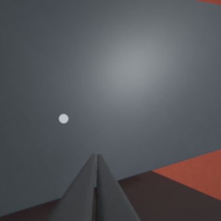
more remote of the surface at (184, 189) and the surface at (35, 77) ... The surface at (184, 189)
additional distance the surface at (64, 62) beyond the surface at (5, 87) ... 5cm
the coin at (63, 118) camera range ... 34cm
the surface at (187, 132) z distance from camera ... 49cm
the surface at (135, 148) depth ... 41cm
